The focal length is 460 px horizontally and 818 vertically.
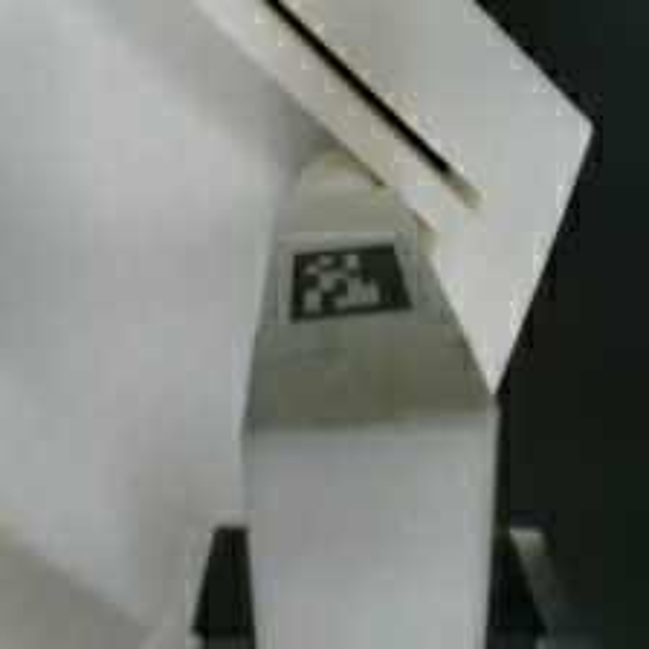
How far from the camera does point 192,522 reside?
160 mm

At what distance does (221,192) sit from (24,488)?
0.091 metres

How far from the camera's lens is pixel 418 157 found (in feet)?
0.379

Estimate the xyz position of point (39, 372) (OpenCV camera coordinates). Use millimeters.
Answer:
(-94, 10, 148)

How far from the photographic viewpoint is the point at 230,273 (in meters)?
0.144

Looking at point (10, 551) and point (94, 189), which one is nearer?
point (94, 189)

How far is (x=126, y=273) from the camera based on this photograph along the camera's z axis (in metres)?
0.143

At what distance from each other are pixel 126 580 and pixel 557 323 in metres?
0.158

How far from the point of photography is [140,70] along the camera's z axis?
0.132 metres

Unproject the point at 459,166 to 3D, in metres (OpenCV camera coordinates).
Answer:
(0.033, -0.022, 0.115)

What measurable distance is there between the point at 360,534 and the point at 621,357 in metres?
0.138

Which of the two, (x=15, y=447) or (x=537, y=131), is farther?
(x=15, y=447)

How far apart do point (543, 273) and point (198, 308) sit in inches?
4.38

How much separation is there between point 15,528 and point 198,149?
10.1 centimetres

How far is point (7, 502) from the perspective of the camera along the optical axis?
6.19 inches

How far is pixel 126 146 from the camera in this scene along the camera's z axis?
0.136 meters

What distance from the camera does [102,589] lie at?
0.165 metres

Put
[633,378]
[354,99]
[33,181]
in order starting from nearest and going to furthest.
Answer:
[354,99], [33,181], [633,378]

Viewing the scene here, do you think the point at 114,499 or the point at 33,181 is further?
the point at 114,499

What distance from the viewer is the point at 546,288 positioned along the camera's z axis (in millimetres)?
150

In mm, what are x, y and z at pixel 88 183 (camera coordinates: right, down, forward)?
(-72, -23, 138)

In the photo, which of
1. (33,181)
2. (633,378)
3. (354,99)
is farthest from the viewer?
(633,378)
